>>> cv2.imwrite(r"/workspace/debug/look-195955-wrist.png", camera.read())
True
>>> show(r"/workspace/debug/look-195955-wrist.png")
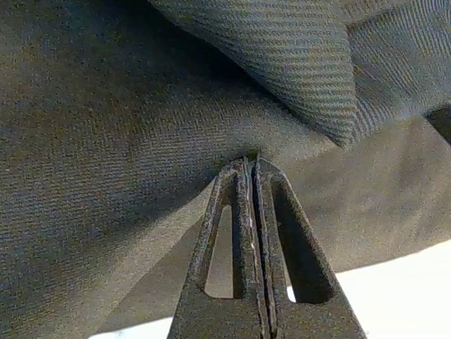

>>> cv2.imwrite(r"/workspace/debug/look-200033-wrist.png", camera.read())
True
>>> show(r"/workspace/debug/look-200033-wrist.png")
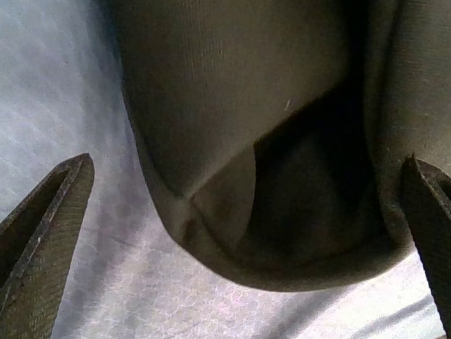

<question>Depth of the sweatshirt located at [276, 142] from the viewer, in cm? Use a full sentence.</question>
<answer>The sweatshirt located at [276, 142] has a depth from the camera of 15.5 centimeters.</answer>
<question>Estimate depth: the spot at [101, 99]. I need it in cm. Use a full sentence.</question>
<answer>The camera sees the spot at [101, 99] at a depth of 13.5 centimeters.</answer>
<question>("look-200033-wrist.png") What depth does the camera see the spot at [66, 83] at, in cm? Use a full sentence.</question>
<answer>Looking through the camera, the spot at [66, 83] is about 12.6 centimeters away.</answer>
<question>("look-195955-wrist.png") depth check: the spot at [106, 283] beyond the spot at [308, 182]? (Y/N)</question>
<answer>N</answer>
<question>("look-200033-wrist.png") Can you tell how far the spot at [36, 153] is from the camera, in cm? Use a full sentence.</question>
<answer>The estimated depth of the spot at [36, 153] from the camera is 13.0 centimeters.</answer>
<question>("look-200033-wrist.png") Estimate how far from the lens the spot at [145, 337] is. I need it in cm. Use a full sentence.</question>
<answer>In camera coordinates, the spot at [145, 337] has a depth of 18.9 centimeters.</answer>
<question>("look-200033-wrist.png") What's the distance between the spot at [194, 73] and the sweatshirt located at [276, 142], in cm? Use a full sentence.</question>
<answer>The direct distance between the spot at [194, 73] and the sweatshirt located at [276, 142] works out to 4.9 centimeters.</answer>
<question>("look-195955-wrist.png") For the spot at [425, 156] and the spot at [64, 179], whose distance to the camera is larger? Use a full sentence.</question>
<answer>In terms of distance to the camera, between the spot at [425, 156] and the spot at [64, 179] the larger belongs to the spot at [425, 156].</answer>
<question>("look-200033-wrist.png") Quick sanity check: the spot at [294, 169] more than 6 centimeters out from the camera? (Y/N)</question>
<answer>Y</answer>
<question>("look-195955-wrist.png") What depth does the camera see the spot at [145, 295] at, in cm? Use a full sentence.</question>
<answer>The z-distance from the camera to the spot at [145, 295] is 19.8 centimeters.</answer>
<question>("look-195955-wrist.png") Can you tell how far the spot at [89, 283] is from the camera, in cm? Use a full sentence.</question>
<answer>The estimated depth of the spot at [89, 283] from the camera is 11.9 centimeters.</answer>
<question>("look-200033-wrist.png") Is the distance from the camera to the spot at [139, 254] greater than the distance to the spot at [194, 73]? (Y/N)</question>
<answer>Y</answer>
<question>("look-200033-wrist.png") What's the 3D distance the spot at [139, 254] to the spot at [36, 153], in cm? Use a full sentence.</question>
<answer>The real-world distance between the spot at [139, 254] and the spot at [36, 153] is approximately 6.1 centimeters.</answer>
